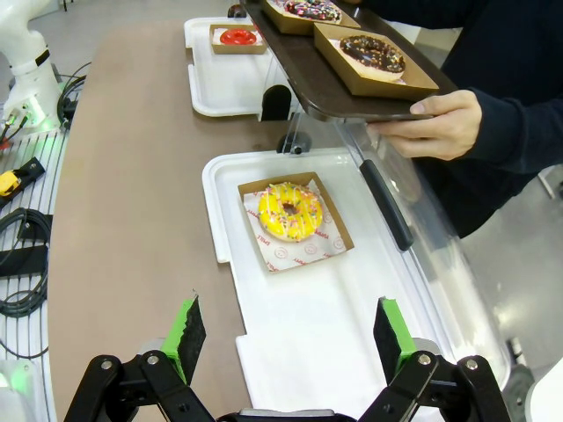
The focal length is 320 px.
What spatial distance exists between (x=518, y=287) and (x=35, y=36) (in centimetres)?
253.2

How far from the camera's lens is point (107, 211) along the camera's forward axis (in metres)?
0.434

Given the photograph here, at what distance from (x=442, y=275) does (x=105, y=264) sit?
1.645 ft

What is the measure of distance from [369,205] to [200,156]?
295 mm

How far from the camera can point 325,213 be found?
0.474 meters

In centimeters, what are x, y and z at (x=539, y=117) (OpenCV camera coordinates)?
(34.0, -13.3, 30.7)

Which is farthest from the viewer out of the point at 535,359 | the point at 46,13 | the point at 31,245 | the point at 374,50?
the point at 46,13

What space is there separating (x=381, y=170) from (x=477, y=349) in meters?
0.345

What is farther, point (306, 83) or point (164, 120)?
point (164, 120)

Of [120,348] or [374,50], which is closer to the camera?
[120,348]

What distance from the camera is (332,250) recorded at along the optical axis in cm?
45.3

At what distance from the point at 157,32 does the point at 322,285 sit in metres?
0.797

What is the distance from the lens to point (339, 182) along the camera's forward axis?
20.85 inches

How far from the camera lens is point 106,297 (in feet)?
1.207

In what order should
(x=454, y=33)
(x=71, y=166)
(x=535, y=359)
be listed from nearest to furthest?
(x=71, y=166) → (x=535, y=359) → (x=454, y=33)

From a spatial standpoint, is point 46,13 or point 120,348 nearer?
point 120,348

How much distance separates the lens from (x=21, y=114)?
2.007 feet

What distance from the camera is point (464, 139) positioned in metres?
0.313

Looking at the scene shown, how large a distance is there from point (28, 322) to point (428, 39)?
4.664 metres

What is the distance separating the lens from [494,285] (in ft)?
5.183

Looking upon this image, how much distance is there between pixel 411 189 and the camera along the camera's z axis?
0.537 meters

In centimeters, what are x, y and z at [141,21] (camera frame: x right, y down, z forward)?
(-127.0, -177.1, 228.6)

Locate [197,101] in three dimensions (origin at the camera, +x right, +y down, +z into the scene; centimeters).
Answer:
(-15.9, -21.9, 55.7)
